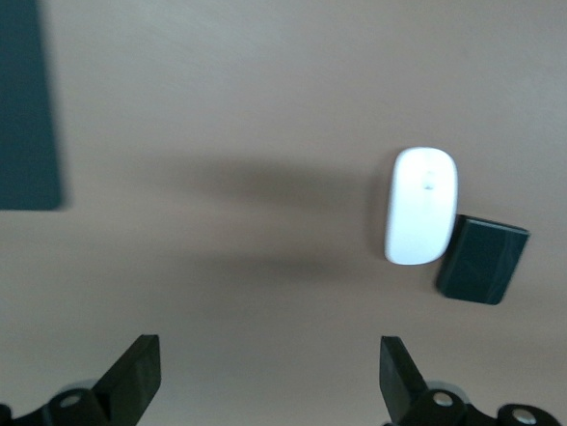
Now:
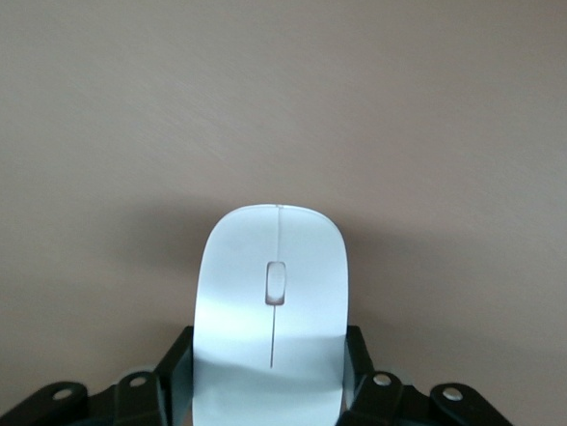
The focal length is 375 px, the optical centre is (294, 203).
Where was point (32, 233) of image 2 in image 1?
[168, 19]
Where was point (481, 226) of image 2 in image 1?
[459, 16]
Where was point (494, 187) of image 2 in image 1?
out of view
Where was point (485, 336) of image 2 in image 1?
[458, 94]
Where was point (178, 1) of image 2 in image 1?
out of view
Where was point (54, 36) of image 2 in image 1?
out of view
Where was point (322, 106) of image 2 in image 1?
out of view
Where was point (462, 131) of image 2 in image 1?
out of view
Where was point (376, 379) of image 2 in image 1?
on the gripper
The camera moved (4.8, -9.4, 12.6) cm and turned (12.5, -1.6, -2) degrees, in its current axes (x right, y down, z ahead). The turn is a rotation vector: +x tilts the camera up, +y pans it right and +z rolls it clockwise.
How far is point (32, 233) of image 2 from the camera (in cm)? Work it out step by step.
Match in image 1: (168, 19)
Lens distortion: small
Corrected for the turn = (168, 19) rotated by (-12.5, 1.6, 2) degrees = (193, 109)
Disparity in x = 193 - 32 = 161 px
Pixels from centre = 193 - 294 = -101 px
Depth = (focal length * move right - pixels from centre * move ahead) / disparity = (375 * 4.8 - (-101) * 12.6) / 161 = (1800 - (-1272.6)) / 161 = 3072.6 / 161 = 19.1 cm
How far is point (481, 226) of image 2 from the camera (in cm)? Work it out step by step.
Match in image 1: (459, 16)
Lens distortion: small
Corrected for the turn = (459, 16) rotated by (-12.5, 1.6, 2) degrees = (463, 113)
Disparity in y = 113 - 226 = -113 px
Pixels from centre = 113 - 203 = -90 px
Depth = (focal length * move down - pixels from centre * move ahead) / disparity = (375 * (-9.4) - (-90) * 12.6) / (-113) = (-3525 - (-1134)) / (-113) = -2391 / (-113) = 21.2 cm
